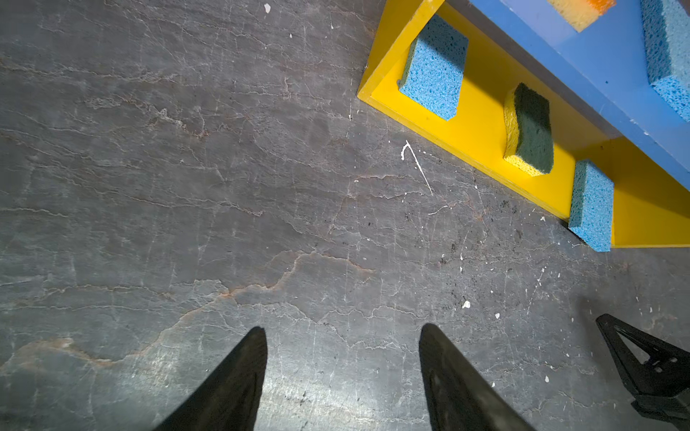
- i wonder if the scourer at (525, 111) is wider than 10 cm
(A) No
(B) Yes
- A
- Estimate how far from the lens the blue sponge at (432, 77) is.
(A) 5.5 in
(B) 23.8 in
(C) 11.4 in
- C
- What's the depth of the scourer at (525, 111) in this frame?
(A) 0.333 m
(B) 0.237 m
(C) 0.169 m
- A
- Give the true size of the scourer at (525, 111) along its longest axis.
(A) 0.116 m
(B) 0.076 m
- A
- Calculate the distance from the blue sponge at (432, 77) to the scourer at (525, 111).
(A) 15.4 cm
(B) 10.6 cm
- A
